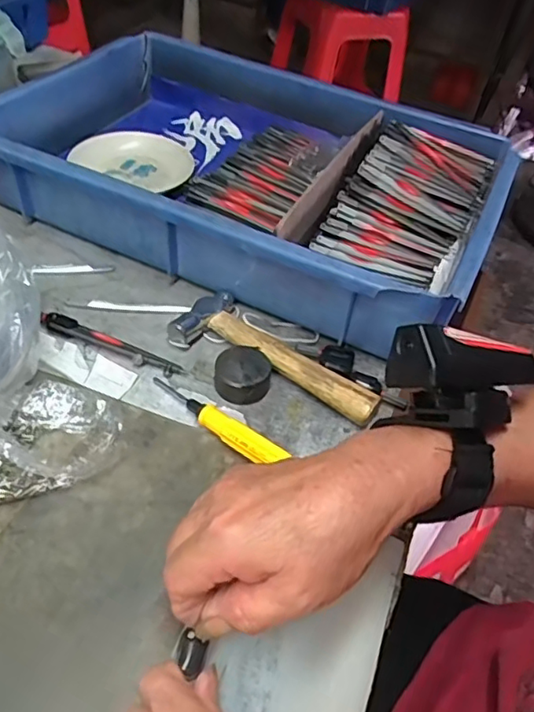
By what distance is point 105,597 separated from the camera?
1.011 feet

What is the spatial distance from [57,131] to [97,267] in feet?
0.613

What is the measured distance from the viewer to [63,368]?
41.3 centimetres

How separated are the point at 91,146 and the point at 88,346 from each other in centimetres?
27.6

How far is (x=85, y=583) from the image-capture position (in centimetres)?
31.2

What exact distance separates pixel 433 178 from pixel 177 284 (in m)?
0.256

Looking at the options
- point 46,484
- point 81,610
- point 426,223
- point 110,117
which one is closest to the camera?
point 81,610

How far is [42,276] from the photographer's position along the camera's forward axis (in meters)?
0.471

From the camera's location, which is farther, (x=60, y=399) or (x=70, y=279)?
(x=70, y=279)

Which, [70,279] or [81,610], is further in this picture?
[70,279]

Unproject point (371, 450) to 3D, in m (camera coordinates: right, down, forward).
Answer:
(0.048, 0.043, 0.269)

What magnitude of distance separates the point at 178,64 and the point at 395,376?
1.757 feet

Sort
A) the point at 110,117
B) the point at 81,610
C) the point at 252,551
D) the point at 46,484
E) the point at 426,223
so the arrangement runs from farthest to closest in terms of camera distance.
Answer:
1. the point at 110,117
2. the point at 426,223
3. the point at 46,484
4. the point at 81,610
5. the point at 252,551

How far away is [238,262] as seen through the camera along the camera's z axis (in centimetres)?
43.7

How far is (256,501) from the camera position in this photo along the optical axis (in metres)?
0.250

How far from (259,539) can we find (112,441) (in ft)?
0.507

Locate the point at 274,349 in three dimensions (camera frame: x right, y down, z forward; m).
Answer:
(0.005, -0.005, 0.420)

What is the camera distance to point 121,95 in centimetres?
65.6

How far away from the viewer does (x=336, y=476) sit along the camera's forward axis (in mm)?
258

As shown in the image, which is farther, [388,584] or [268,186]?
[268,186]

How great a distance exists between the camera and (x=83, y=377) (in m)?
0.410

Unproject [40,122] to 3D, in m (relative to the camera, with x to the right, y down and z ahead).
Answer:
(-0.218, -0.225, 0.556)

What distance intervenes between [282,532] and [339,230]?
13.21 inches
